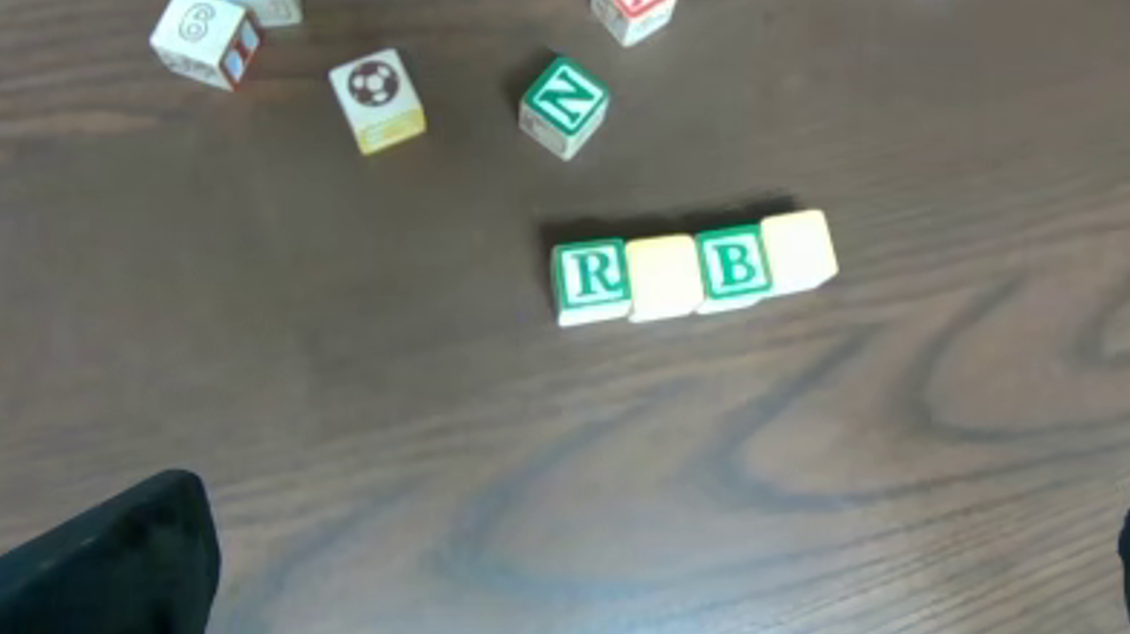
If things can only be pushed rightward in the camera's view, which of the pale yellow-faced cube at pixel column 664, row 257 or the plain block at pixel column 376, row 93 should be pushed to widen the gap between them?
A: the plain block B: the pale yellow-faced cube
B

Going left to right through the image, is the pale yellow-faced cube at pixel column 664, row 257 the first of the plain block at pixel column 376, row 93 and the pale yellow-faced cube at pixel column 664, row 257 you would count?
A: no B: yes
A

